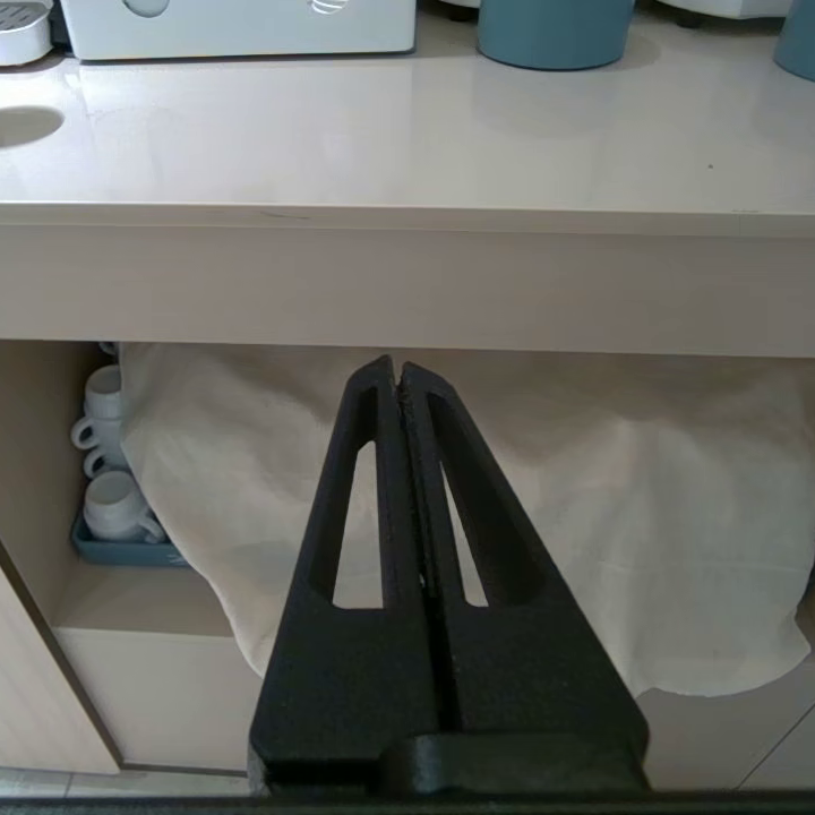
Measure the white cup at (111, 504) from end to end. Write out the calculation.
Actual span ≈ 8.2 cm
Endpoints: (96, 477), (132, 541)
Span in pixels = √((132 - 96)² + (541 - 477)²) = 73 px
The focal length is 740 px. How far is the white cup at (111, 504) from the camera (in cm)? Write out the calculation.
Depth = focal length × actual span / span in pixels = 740 × 8.2 / 73 = 83.1 cm
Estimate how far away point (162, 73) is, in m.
0.608
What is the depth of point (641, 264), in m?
0.443
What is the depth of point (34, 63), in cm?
63.6
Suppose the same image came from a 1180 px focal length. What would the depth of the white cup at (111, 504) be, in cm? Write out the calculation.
Depth = focal length × actual span / span in pixels = 1180 × 8.2 / 73 = 132.5 cm
